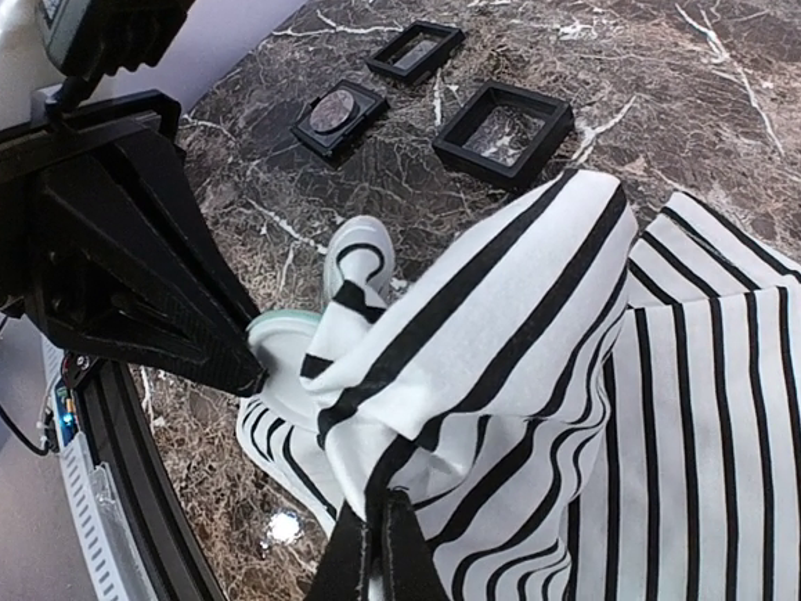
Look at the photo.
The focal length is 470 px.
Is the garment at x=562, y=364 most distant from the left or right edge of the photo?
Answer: left
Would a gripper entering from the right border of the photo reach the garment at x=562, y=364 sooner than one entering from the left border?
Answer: yes
